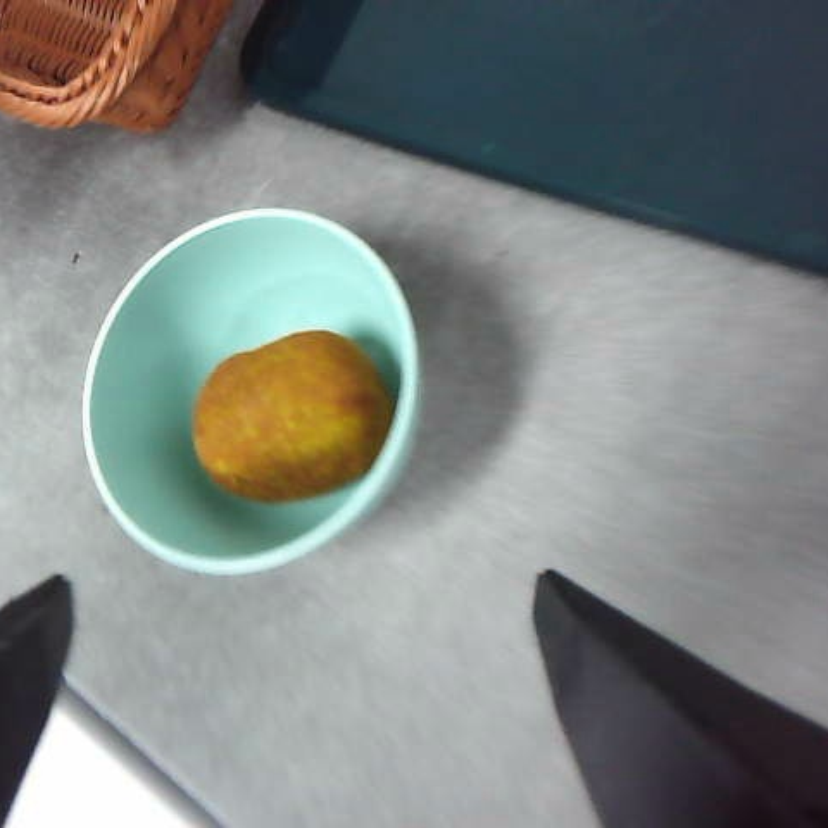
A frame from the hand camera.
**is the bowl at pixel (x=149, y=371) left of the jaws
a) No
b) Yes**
b

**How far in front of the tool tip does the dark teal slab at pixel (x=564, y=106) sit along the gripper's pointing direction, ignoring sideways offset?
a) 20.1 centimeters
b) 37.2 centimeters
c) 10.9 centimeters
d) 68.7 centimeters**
a

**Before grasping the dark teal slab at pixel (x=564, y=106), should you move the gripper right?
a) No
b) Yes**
b

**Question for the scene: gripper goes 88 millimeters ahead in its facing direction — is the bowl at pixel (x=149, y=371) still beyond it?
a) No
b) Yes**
b

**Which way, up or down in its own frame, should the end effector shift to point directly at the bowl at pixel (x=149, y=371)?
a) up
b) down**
b

